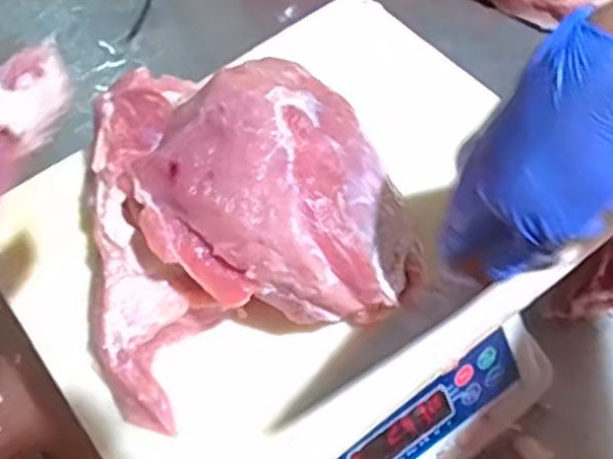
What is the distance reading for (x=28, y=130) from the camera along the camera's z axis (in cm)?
28.8

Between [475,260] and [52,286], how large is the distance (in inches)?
11.62

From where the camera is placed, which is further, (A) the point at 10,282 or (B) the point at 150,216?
(A) the point at 10,282

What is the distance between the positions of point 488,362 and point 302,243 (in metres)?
0.217

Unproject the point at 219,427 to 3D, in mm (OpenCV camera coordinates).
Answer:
(-52, 117, 445)

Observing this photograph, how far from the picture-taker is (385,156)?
0.605 m

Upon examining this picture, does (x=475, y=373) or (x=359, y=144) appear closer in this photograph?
(x=359, y=144)

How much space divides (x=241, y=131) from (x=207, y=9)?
0.590 metres

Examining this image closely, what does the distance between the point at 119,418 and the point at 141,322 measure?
0.059 m

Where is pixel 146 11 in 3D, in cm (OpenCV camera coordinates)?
(-19.6, -26.8, 93.0)

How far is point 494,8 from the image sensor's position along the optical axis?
0.879 meters

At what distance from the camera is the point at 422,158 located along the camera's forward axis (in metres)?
0.585

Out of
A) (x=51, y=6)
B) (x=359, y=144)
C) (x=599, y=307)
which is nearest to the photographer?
(x=359, y=144)

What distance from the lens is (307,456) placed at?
0.440 m

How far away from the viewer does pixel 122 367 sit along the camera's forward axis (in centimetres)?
45.3

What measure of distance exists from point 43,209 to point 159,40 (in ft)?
1.341

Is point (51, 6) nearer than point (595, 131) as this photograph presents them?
No

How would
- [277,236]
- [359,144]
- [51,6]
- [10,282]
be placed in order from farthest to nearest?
[51,6]
[10,282]
[359,144]
[277,236]

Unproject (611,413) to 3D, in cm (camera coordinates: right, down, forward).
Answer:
(25.2, 15.3, 61.0)

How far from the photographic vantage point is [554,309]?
64.2cm

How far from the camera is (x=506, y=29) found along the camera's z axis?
0.876m

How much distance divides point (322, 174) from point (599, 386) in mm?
350

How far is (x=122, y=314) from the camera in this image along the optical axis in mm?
460
